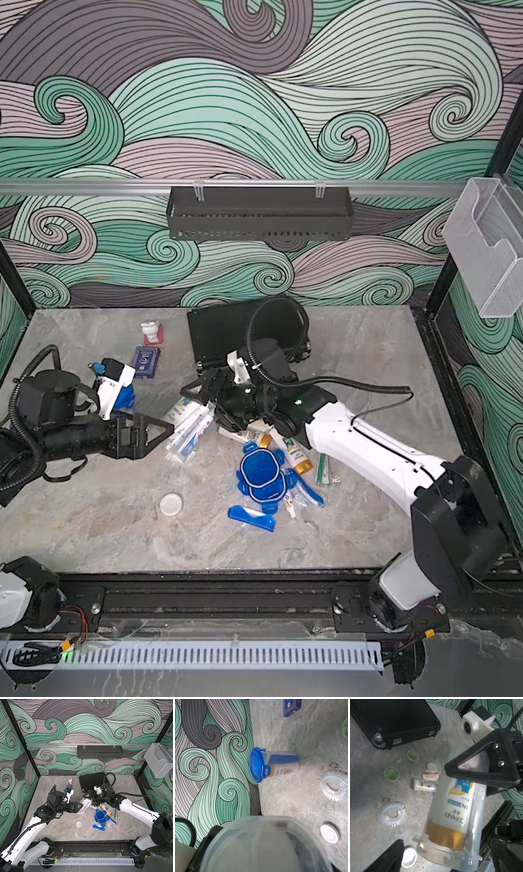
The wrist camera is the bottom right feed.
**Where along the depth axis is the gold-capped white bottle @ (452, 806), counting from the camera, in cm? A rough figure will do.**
Approx. 11 centimeters.

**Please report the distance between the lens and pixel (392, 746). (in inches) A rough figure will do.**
Approx. 14 inches.

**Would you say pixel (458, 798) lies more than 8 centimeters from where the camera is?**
Yes.

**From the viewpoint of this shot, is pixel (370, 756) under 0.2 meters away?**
No.

